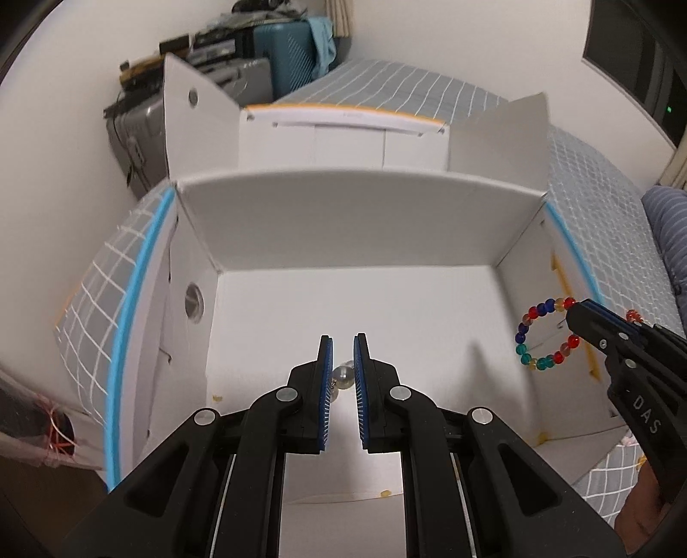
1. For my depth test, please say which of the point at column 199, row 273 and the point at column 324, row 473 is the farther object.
point at column 199, row 273
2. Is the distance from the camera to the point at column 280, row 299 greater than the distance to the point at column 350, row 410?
Yep
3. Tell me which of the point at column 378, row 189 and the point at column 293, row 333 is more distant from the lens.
point at column 293, row 333
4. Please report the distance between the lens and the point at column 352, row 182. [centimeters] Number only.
18.1
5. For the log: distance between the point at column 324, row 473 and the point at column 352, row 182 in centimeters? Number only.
22.5
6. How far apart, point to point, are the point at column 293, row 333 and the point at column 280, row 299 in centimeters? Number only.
3.7
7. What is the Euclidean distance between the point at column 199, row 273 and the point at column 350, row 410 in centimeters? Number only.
17.6
